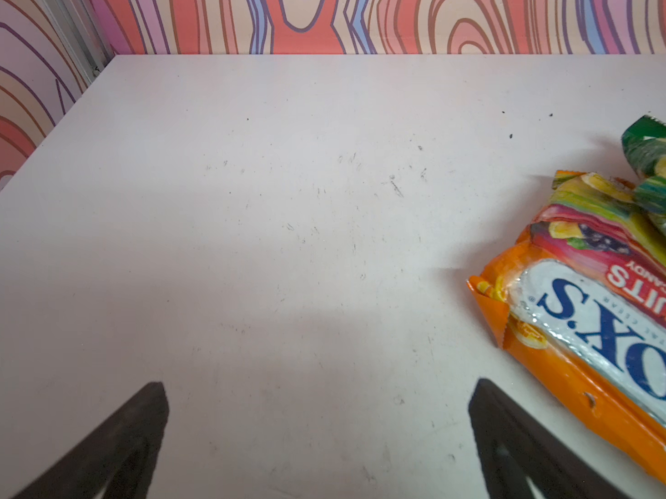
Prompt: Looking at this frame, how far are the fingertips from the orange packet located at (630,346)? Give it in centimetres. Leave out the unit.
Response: 14.4

